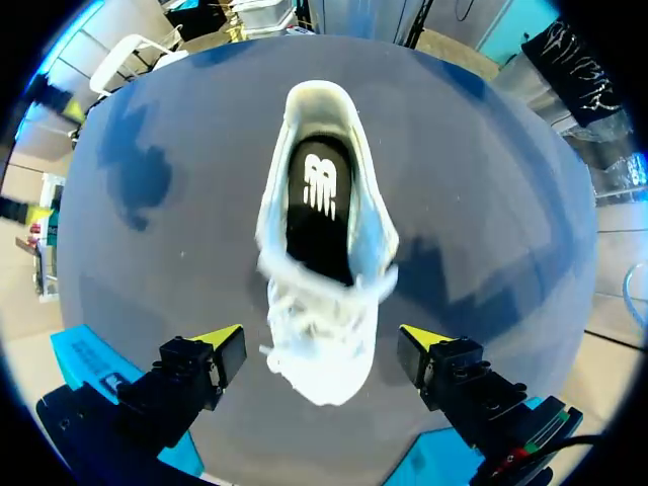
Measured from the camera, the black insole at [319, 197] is 18.7 centimetres away.
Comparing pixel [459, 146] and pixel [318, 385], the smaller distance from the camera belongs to pixel [318, 385].
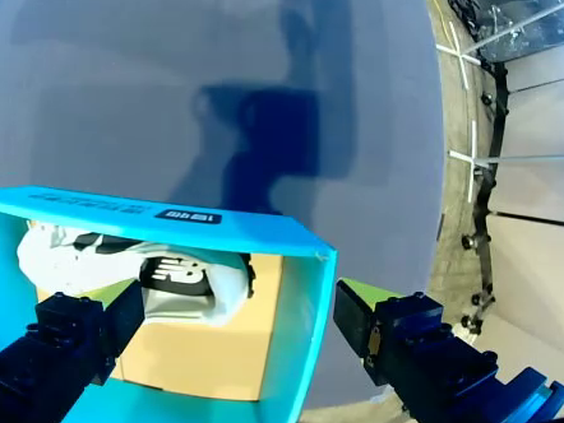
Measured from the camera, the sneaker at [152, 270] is 25.6 centimetres away.
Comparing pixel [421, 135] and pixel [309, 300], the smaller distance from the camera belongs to pixel [309, 300].
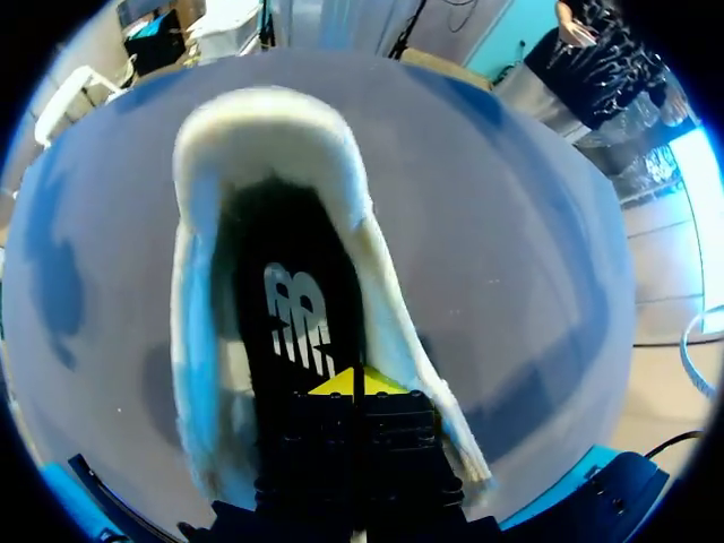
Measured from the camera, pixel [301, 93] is 17.1 centimetres away.
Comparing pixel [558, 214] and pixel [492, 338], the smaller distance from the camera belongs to pixel [492, 338].
